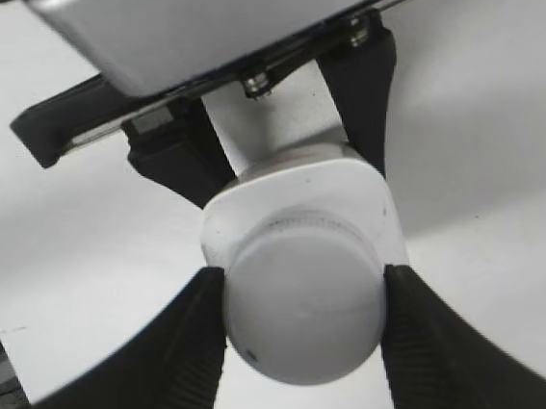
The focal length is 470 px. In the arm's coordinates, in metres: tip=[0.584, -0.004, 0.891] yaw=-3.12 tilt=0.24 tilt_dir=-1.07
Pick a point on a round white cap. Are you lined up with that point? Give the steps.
Round white cap: pixel (303, 300)
Spot straight below the gripper: (305, 300)
Gap right in the picture ≈ 0.001 m
Gap up in the picture ≈ 0.007 m
Picture right, in the arm's axes = (cos(yaw), sin(yaw)) = (cos(-3.12), sin(-3.12)) = (-1.000, -0.022)
Picture up, in the arm's axes = (-sin(yaw), cos(yaw)) = (0.022, -1.000)
Move = gap right · picture right + gap up · picture up = 0.001 · (-1.000, -0.022) + 0.007 · (0.022, -1.000) = (-0.001, -0.007) m
Target = tip + move = (0.584, -0.004) + (-0.001, -0.007) = (0.583, -0.011) m
Distance to move = √((-0.001)² + (-0.007)²) = 0.007 m
Lined up (within 0.02 m)? 0.007 < 0.02, so yes
